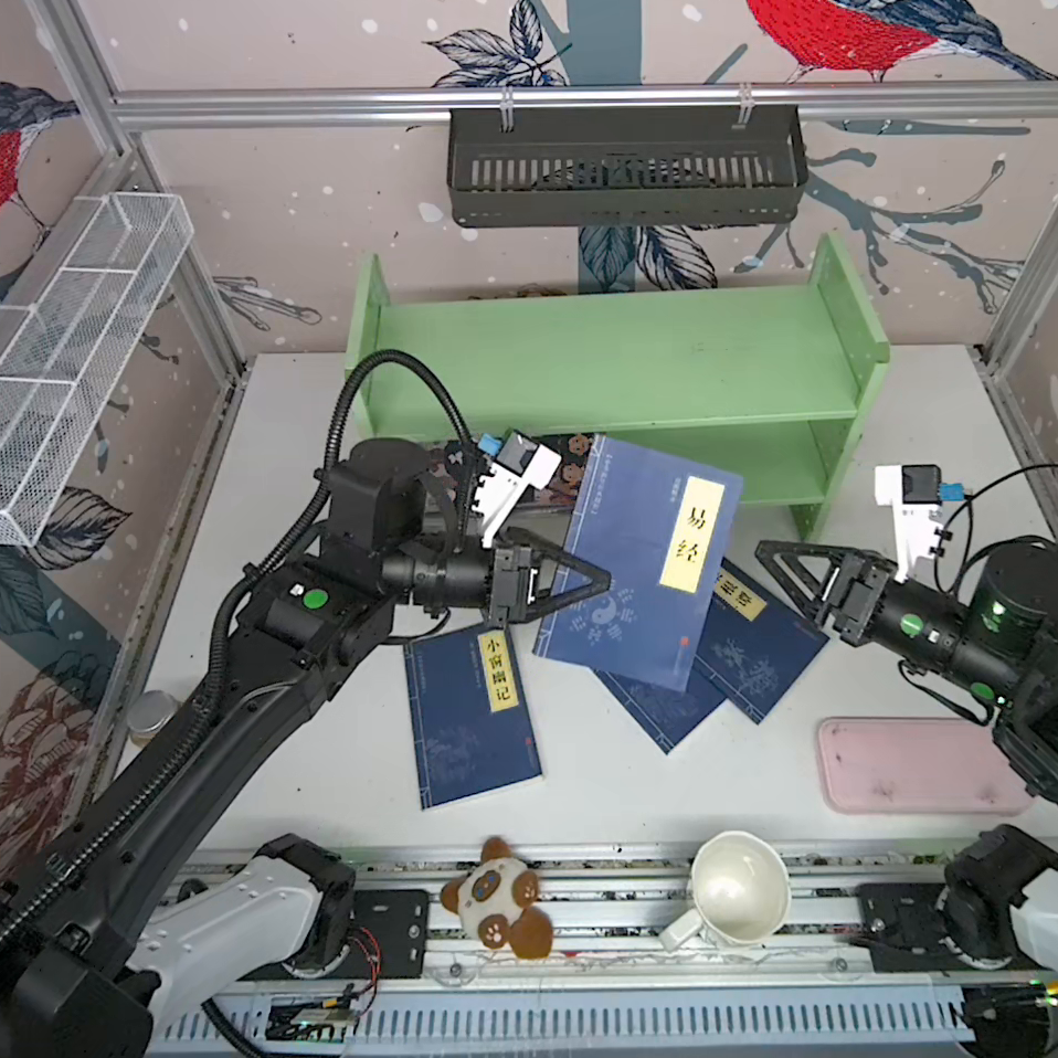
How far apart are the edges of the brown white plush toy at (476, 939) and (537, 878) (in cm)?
7.1
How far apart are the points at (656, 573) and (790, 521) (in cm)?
43.4
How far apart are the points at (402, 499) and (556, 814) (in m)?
0.449
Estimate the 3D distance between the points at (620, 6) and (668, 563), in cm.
62.8
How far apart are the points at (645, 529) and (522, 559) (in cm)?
10.7
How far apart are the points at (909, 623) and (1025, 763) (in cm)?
11.1
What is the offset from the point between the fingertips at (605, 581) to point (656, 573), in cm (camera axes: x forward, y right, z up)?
-0.2, 4.1, 0.7
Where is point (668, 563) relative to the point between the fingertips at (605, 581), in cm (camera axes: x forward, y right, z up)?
0.2, 5.1, 1.4
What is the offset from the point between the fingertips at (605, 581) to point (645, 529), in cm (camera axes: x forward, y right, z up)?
-1.2, 3.1, 4.4
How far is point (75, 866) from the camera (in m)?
0.409
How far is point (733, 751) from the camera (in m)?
0.855
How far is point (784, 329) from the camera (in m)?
0.893
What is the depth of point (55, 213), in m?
0.877
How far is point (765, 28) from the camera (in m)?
0.913
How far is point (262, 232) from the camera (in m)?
1.107
